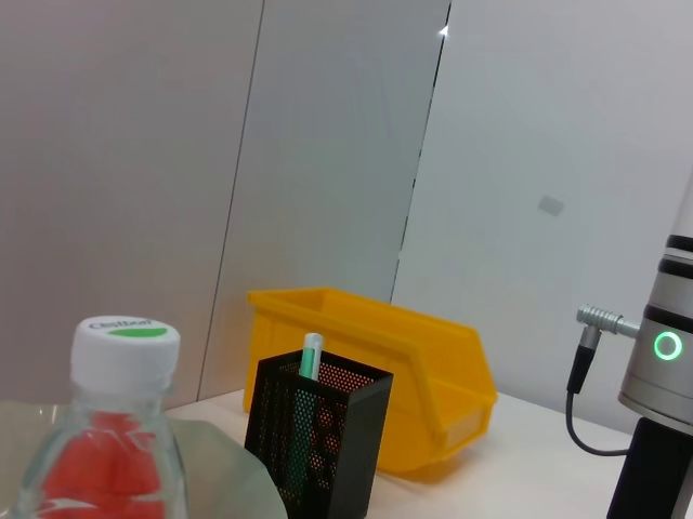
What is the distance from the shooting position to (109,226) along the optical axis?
520mm

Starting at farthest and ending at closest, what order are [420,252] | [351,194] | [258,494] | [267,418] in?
[420,252] → [351,194] → [267,418] → [258,494]

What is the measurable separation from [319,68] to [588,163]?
40.3 cm

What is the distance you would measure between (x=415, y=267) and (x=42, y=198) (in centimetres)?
61.9

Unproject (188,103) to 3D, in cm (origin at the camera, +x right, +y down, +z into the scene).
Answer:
(-12.7, -13.5, 56.3)

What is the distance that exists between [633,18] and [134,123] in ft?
2.227

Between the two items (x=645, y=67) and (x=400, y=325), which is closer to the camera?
(x=400, y=325)

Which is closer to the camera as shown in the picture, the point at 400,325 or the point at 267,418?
the point at 267,418

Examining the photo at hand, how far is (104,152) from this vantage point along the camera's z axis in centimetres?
50.0

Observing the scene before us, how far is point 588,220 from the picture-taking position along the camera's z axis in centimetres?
89.1

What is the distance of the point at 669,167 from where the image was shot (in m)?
0.850

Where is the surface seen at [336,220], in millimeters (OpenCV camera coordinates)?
(-4, -52, 814)

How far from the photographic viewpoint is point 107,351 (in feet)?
0.655

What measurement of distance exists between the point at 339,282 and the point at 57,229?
1.414 ft

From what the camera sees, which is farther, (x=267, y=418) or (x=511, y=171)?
(x=511, y=171)

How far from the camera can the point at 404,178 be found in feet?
3.142

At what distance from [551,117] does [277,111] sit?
0.431m

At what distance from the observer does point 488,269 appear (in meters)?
0.947

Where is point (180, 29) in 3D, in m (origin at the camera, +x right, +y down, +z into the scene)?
(-0.128, -0.188, 0.537)

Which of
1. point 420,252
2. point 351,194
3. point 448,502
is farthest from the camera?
point 420,252

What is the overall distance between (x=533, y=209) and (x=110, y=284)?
60.3cm

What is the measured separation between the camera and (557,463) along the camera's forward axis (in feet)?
2.229

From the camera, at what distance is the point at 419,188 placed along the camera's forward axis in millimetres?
988
